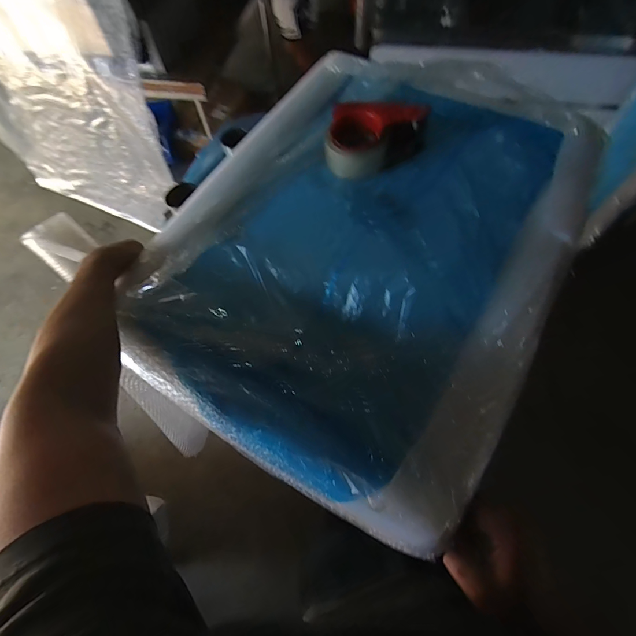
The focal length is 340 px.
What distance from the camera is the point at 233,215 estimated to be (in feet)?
1.69

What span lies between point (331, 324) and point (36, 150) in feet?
6.60

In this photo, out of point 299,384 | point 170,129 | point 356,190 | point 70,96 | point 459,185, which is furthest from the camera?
point 170,129

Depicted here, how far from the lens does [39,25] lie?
3.516 feet

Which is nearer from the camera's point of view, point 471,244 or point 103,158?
point 471,244

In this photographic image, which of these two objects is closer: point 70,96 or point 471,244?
point 471,244

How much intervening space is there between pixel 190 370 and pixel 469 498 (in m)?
0.33

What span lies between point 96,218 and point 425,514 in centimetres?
240.0

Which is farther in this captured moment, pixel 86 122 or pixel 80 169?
pixel 80 169

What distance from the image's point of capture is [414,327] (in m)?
0.40

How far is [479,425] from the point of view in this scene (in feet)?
1.20

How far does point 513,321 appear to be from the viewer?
1.351 feet

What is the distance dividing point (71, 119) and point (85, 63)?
11.86 inches

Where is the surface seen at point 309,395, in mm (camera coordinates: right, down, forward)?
(-10, 89, 395)

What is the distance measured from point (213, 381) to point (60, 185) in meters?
2.06

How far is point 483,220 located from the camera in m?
0.46

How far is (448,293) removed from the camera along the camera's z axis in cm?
40.5

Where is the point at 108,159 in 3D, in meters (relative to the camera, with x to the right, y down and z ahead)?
(-0.895, -0.677, 1.470)

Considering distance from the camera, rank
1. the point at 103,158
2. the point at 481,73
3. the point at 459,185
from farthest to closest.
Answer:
the point at 103,158 → the point at 481,73 → the point at 459,185

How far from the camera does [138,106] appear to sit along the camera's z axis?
115.1cm

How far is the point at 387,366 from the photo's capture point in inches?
15.85

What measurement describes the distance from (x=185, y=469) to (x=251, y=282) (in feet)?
4.13

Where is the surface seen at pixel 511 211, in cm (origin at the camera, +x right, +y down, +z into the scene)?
(27.2, -14.9, 48.3)
